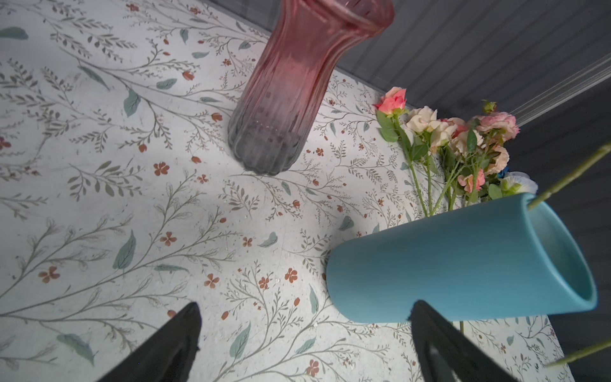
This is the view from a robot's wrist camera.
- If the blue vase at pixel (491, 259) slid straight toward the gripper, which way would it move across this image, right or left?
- left
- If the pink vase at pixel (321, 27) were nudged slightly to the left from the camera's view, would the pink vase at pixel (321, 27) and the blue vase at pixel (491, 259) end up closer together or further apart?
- further apart
